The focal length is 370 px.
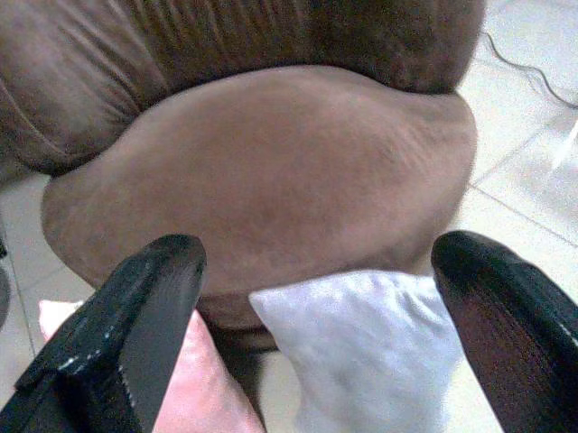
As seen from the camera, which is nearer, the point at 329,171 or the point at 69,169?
the point at 329,171

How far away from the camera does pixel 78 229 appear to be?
582 mm

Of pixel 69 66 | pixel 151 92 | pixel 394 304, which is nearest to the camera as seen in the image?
pixel 394 304

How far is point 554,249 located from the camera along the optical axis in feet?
2.884

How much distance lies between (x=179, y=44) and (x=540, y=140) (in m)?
1.049

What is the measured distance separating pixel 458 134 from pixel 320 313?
0.394 meters

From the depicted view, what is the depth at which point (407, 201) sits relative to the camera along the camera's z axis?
1.780 ft

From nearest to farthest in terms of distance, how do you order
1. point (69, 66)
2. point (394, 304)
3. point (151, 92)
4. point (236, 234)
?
1. point (394, 304)
2. point (236, 234)
3. point (69, 66)
4. point (151, 92)

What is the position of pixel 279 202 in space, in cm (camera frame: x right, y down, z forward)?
(-1.8, -2.2, 53.3)

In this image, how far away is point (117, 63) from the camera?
71.6 cm

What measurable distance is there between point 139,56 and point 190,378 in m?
0.621

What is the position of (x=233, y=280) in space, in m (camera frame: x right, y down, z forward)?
(-0.080, 0.086, 0.507)

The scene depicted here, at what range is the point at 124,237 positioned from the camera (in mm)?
547

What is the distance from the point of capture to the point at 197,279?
100 mm

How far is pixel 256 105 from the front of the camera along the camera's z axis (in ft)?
2.290

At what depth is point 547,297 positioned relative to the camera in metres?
0.066

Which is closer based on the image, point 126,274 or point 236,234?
point 126,274

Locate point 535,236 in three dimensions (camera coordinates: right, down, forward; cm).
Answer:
(60.2, 4.6, 90.9)

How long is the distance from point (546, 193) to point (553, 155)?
15.9 centimetres

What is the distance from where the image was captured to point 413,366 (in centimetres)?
43.6

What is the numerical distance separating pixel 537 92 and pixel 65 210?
1426 millimetres

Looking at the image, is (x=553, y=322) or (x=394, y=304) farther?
(x=394, y=304)

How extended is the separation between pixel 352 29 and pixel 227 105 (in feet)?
0.941
